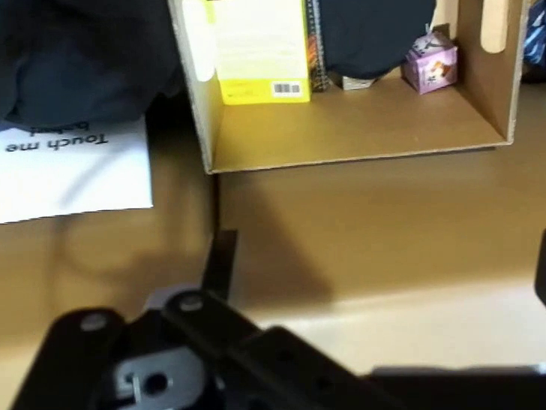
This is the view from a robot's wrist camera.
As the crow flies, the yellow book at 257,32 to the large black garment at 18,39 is 12.2 inches.
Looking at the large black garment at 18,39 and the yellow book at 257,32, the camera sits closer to the large black garment.
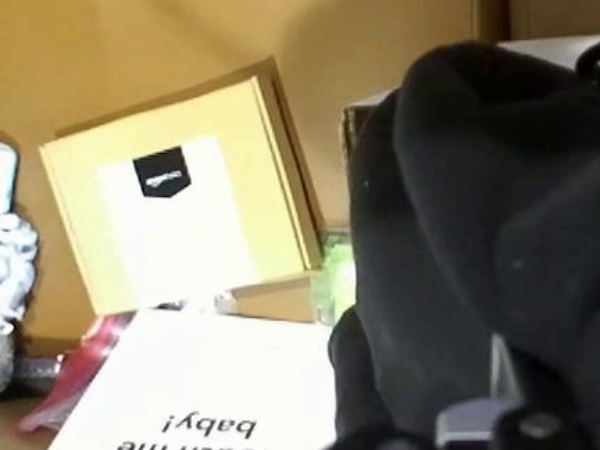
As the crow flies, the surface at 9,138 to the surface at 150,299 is 8.5 inches.
